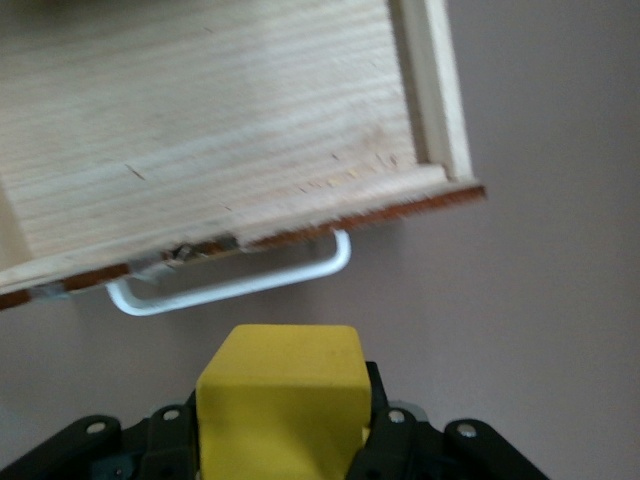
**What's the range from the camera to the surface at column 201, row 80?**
approx. 26.1 cm

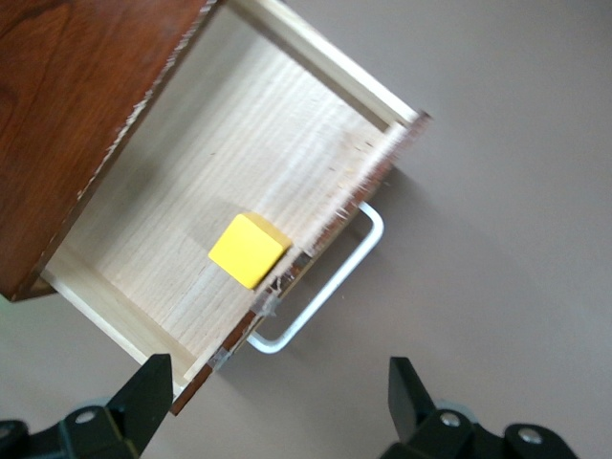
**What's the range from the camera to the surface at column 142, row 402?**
approx. 12.3 cm

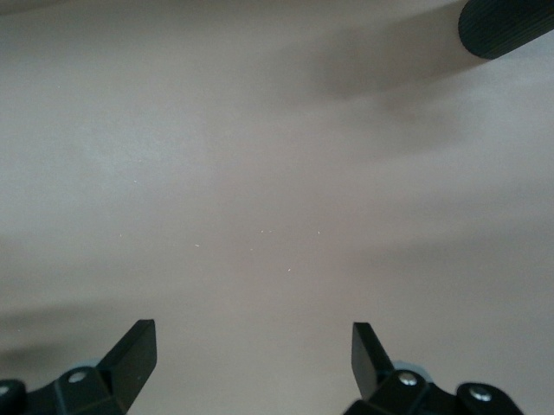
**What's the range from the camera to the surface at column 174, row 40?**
approx. 50.4 cm

